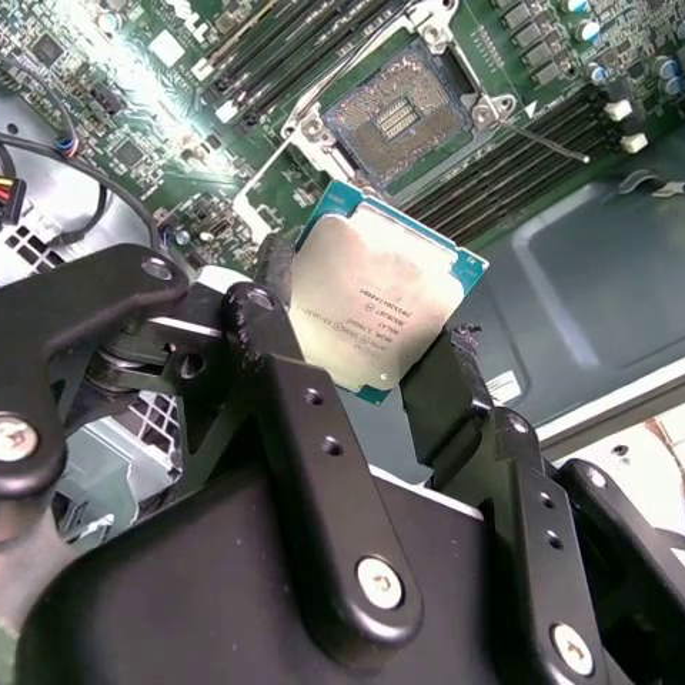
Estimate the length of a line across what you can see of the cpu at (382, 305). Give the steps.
Actual size ≈ 4.2 cm
Opposite edges: (294, 255), (436, 336)
Apparent size = √((436 - 294)² + (336 - 255)²) = 163 px
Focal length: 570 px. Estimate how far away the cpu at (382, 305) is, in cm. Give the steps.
Distance from the camera = focal length × actual size / apparent size = 570 × 4.2 / 163 = 14.7 cm
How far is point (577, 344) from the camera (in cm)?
23.6
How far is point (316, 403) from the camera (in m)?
0.087
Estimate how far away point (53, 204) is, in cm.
32.9
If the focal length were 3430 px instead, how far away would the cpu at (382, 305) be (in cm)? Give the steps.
Distance from the camera = focal length × actual size / apparent size = 3430 × 4.2 / 163 = 88.4 cm
